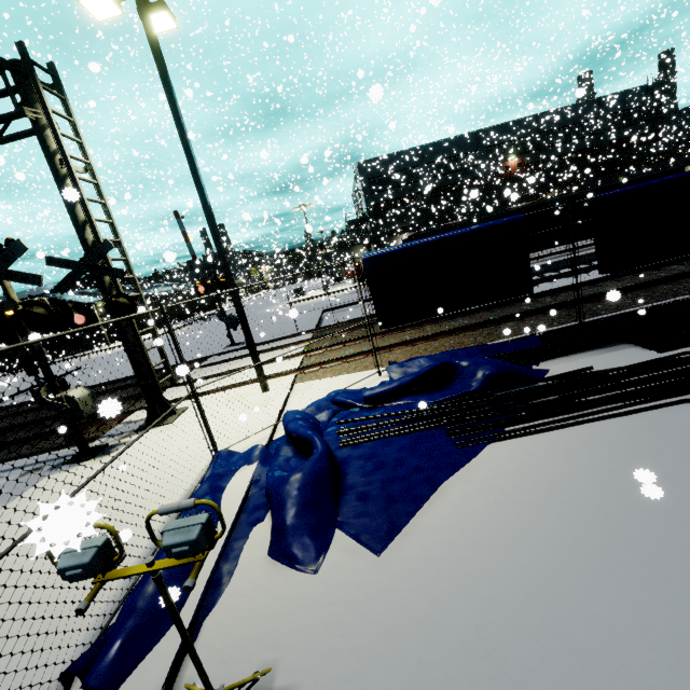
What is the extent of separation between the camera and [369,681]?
8.81 feet

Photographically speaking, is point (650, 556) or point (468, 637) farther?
point (650, 556)

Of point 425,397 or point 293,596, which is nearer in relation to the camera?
point 293,596

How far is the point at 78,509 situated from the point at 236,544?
4135 millimetres

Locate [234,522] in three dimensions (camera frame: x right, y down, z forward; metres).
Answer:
(-1.53, 2.45, 4.77)

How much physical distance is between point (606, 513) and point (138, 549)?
5691 millimetres

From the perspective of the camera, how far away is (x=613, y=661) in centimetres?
244

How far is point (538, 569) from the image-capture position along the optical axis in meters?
3.21

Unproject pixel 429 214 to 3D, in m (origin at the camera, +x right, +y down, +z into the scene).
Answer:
(11.69, -18.09, 47.66)

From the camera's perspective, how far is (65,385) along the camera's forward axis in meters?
8.37

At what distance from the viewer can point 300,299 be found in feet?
131

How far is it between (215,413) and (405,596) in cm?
717

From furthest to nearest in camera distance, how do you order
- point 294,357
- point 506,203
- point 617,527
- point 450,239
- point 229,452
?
1. point 506,203
2. point 294,357
3. point 450,239
4. point 229,452
5. point 617,527

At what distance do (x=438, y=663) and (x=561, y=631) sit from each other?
3.25ft

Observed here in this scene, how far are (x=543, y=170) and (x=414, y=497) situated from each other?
2045 inches

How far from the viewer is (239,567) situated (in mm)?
4102

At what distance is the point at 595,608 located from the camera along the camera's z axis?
9.17 ft

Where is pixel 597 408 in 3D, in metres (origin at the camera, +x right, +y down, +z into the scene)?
(3.97, 0.99, 5.42)

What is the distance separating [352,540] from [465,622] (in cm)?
148

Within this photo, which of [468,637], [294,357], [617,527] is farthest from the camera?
[294,357]

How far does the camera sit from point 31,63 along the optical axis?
739 cm

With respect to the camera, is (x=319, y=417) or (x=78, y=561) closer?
(x=78, y=561)

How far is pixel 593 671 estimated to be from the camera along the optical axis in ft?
7.95
